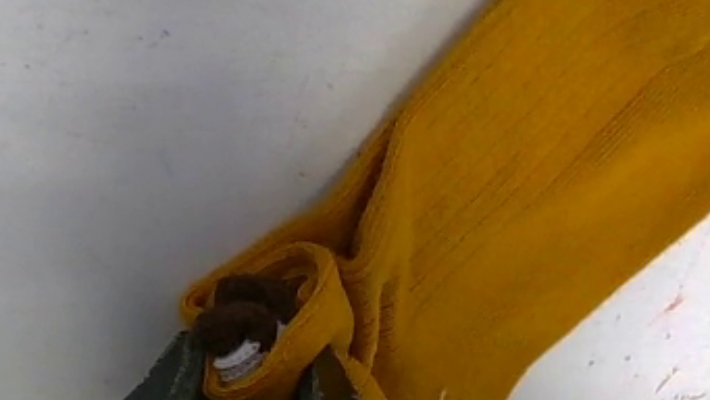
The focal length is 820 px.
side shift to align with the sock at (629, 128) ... Right by 74 mm
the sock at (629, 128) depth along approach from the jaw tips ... 46 mm
